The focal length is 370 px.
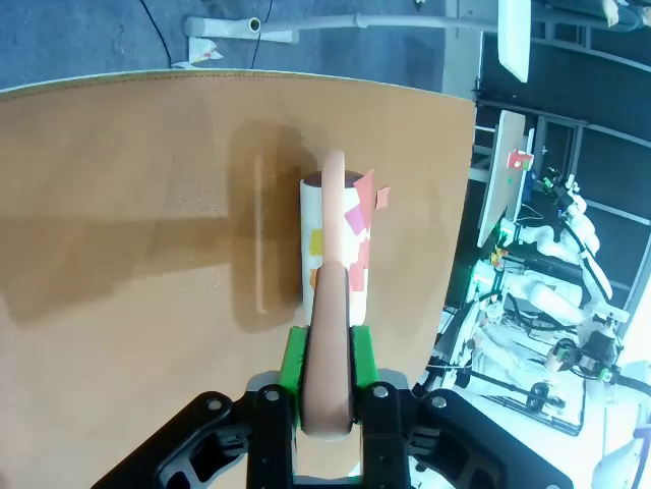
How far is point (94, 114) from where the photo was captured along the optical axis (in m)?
0.116

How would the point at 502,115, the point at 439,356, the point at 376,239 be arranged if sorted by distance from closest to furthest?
the point at 376,239, the point at 502,115, the point at 439,356

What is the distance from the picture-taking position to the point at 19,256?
10.3cm

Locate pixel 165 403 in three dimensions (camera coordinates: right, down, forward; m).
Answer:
(-0.090, 0.087, 0.183)

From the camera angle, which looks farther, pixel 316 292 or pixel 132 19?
pixel 132 19

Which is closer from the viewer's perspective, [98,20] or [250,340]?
[250,340]

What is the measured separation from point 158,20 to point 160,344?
0.979 meters

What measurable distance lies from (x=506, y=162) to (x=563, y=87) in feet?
9.423

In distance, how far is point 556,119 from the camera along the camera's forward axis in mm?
3438

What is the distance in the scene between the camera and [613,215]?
332.7 cm

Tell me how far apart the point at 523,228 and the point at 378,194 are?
2324mm

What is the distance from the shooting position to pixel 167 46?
2.766ft

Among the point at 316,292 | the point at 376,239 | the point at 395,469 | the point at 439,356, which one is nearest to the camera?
the point at 395,469

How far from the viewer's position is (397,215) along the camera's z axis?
1.309ft

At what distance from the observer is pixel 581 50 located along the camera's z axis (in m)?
2.923

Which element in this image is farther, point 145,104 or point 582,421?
point 582,421

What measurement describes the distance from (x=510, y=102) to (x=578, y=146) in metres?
0.961

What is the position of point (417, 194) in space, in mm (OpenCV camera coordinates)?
(114, -69, 440)

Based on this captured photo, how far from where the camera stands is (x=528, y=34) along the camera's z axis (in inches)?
30.67

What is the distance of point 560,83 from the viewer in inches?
127.81

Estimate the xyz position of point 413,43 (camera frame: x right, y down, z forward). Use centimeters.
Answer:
(59.3, -137.8, 214.5)

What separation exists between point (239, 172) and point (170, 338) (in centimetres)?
9.6

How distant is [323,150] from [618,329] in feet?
16.492
